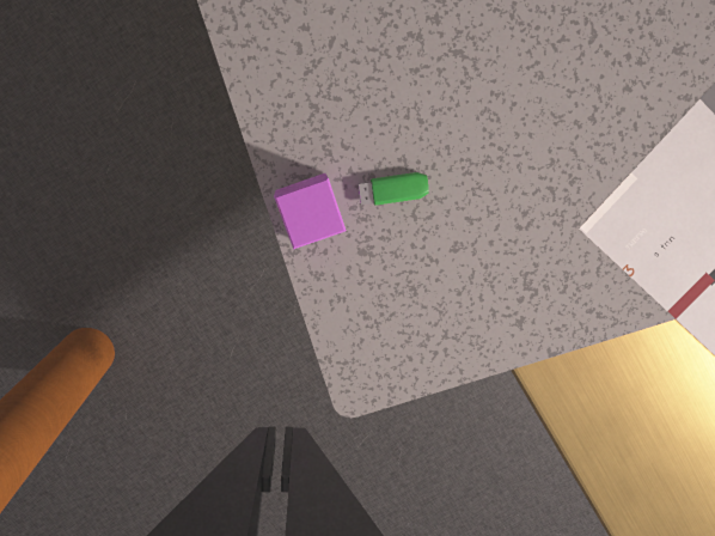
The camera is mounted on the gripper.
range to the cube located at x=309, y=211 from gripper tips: 23.3cm
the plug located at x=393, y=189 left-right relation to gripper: right
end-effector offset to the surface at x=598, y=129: right by 20.4cm, up by 7.7cm, forward by 27.1cm
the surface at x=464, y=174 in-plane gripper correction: right by 11.3cm, up by 4.7cm
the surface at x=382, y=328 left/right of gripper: right
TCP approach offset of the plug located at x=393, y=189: 25.9cm
